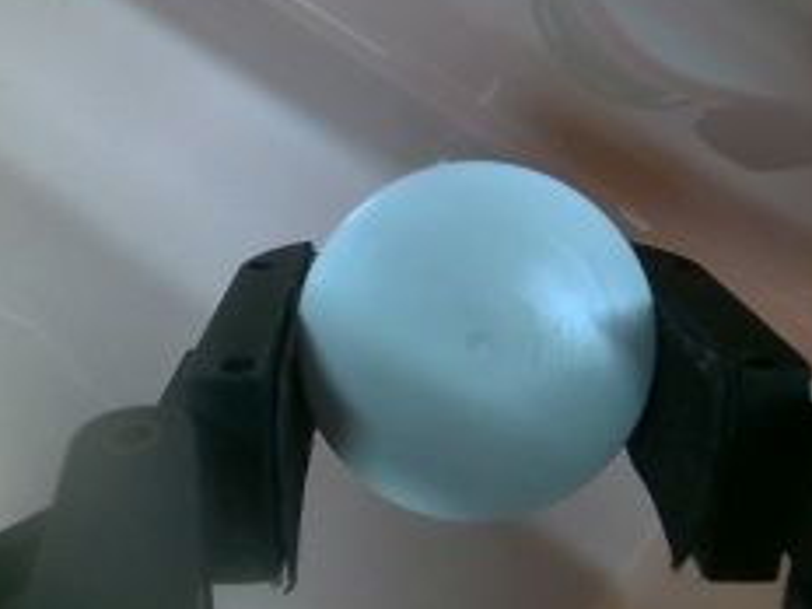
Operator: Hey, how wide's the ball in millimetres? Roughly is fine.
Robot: ~40 mm
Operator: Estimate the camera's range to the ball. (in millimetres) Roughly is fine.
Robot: ~84 mm
